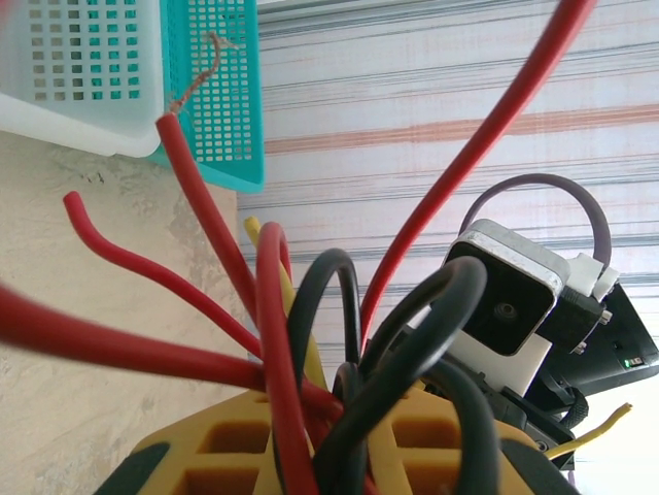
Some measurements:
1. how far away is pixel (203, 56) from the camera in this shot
57 centimetres
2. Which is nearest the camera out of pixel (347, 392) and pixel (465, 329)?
pixel (347, 392)
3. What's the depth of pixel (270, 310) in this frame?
7 centimetres
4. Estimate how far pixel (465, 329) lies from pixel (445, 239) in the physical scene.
64 centimetres
